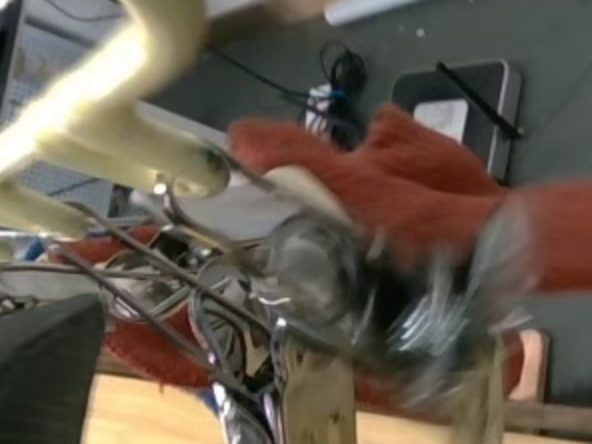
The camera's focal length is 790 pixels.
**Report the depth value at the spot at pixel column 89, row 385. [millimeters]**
98 mm

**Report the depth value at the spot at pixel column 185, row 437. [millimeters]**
518 mm

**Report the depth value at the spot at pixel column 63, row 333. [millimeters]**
90 mm

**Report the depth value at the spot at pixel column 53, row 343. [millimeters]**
87 mm

